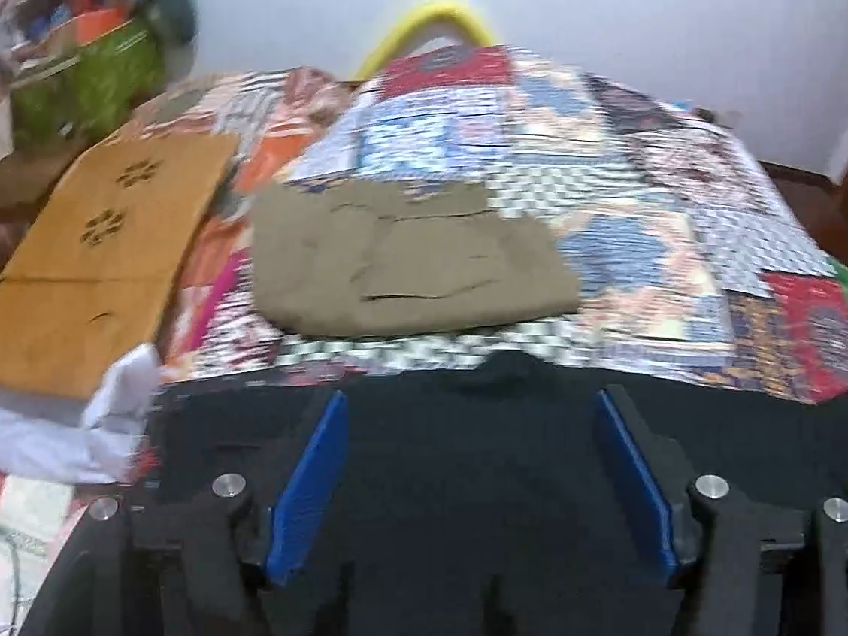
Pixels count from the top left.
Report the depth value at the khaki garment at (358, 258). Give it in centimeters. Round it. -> 42 centimeters.
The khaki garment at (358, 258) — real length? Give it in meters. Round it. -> 0.30 meters.
